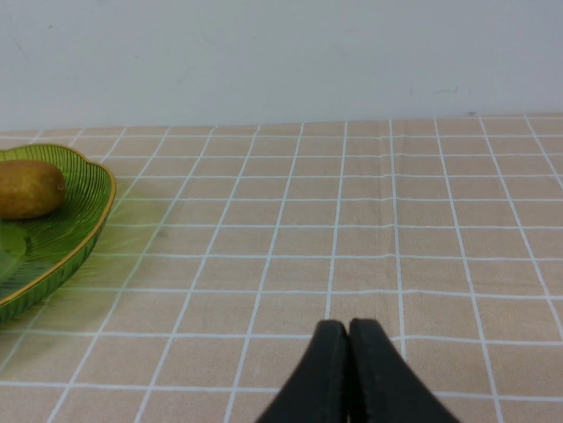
### Depth estimate for the spot at (x=455, y=96), please. In cm, please. Leave out the unit.
55.0

### How far away does the spot at (x=101, y=277) sit from the point where this was shot in cm? Leave out the unit.
39.5

### Please give distance of the spot at (x=276, y=231) from the spot at (x=46, y=124). In cm, please. Leave out the unit.
34.4

### Can you tell how far the spot at (x=225, y=183) is from the camera in cm? Leave out the unit.
48.9

### What's the depth to the spot at (x=542, y=106) in cm? Leave out the unit.
54.6

### Who's farther from the camera here, the spot at (x=455, y=281) or the spot at (x=46, y=124)?
spot at (x=46, y=124)

### The spot at (x=276, y=231) is how far from the camera in cm? Leave out the unit.
42.1

### how far apart the spot at (x=225, y=183) and the spot at (x=455, y=96)
In cm, please. Leave out the unit.
26.0

